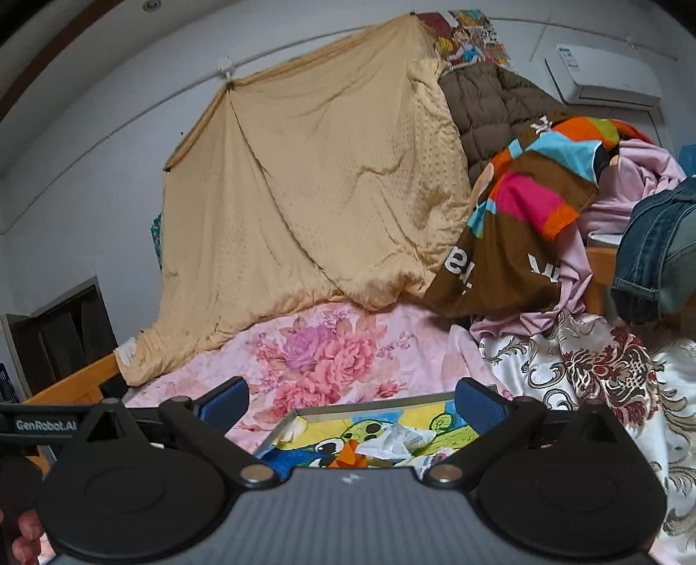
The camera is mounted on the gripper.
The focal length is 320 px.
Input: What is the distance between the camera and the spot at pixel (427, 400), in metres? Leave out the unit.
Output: 0.468
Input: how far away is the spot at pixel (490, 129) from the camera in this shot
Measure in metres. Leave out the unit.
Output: 0.668
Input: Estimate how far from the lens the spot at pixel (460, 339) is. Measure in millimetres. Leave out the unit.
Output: 609
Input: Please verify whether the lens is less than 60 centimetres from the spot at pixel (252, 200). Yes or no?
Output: No.
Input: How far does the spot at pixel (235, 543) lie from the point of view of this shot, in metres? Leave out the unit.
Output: 0.036
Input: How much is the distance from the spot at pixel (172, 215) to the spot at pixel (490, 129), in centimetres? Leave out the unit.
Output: 121.9
